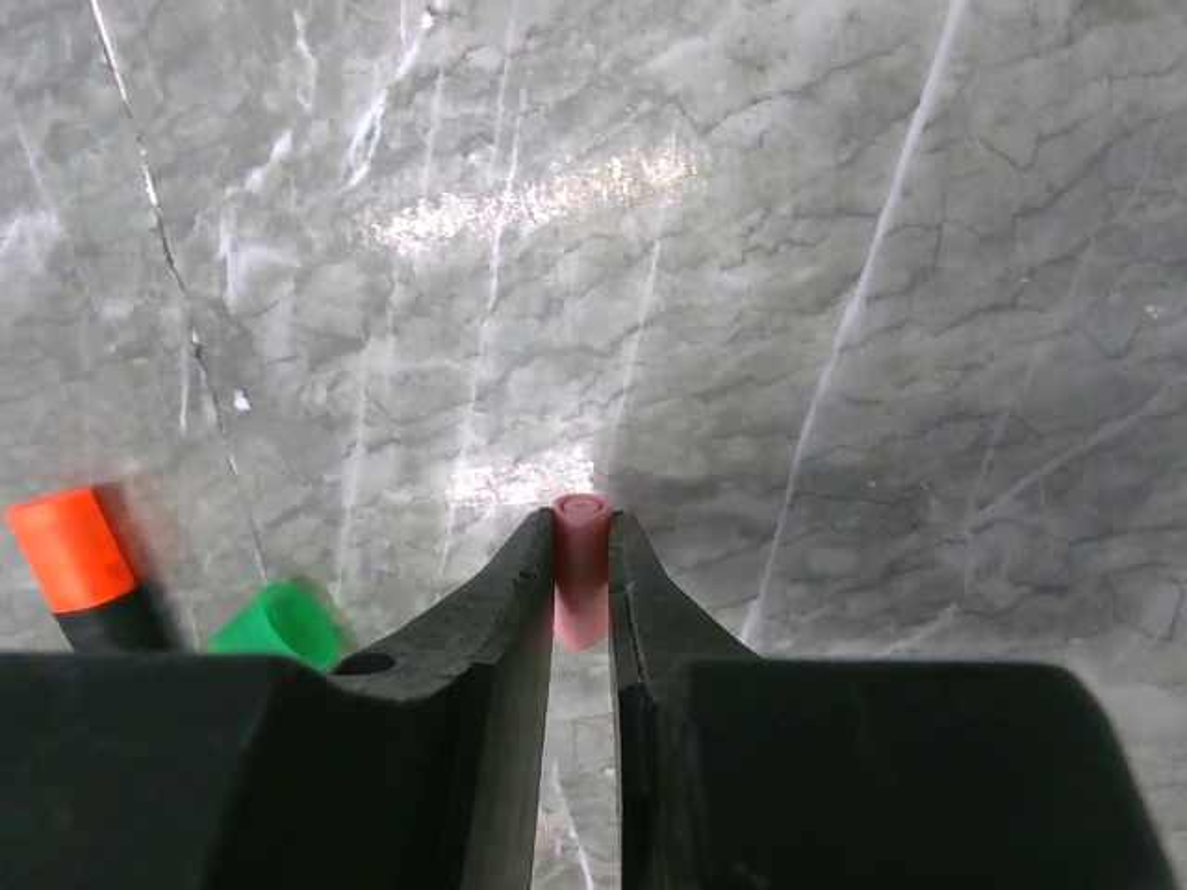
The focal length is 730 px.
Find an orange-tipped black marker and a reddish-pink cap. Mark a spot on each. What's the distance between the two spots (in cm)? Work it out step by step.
Orange-tipped black marker: at (75, 557), depth ≈ 20.3 cm
Reddish-pink cap: at (581, 594), depth ≈ 14.3 cm
Difference in the image plane ≈ 14.4 cm
Depth difference = 20.3 - 14.3 = 6.0 cm
Straight-line distance = sqrt(difference in the image plane^2 + depth difference^2) = sqrt(14.4^2 + 6.0^2) = 15.6 cm
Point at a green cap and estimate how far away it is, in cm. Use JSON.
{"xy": [279, 622], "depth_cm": 19.0}
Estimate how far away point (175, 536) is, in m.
0.210
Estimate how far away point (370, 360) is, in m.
0.174
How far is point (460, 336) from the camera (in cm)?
16.5
